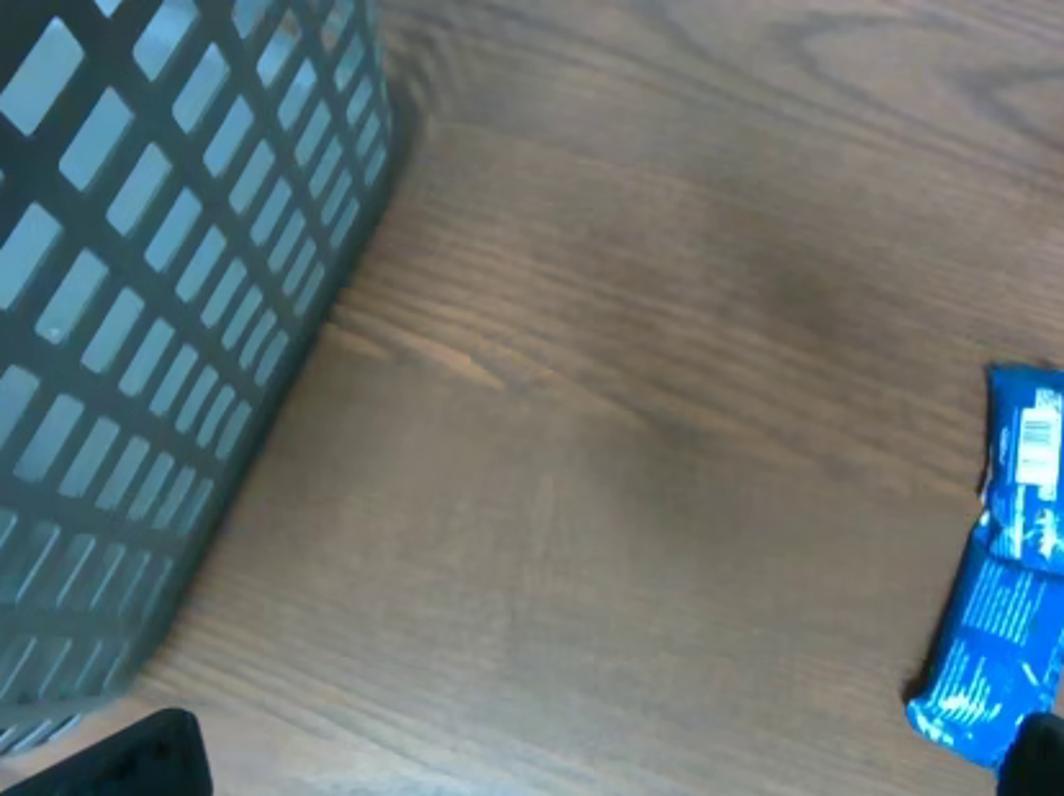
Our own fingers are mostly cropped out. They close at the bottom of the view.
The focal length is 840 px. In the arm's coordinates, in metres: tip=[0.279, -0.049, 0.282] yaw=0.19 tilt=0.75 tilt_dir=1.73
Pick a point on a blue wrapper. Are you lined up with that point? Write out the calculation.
Blue wrapper: at (1024, 573)
Where the gripper would land if it went straight down: (572, 723)
Offset right in the image ~ 0.202 m
Offset up in the image ~ 0.067 m
Image right, in the arm's axes = (cos(yaw), sin(yaw)) = (cos(0.19), sin(0.19)) = (0.982, 0.189)
Image up, in the arm's axes = (-sin(yaw), cos(yaw)) = (-0.189, 0.982)
Move = offset right * image right + offset up * image up = 0.202 * (0.982, 0.189) + 0.067 * (-0.189, 0.982) = (0.186, 0.104) m
New position = tip + move = (0.279, -0.049) + (0.186, 0.104) = (0.465, 0.055) m
Distance to move = sqrt(0.186**2 + 0.104**2) = 0.213 m
Lined up (within 0.02 m)? 0.213 >= 0.02, so no
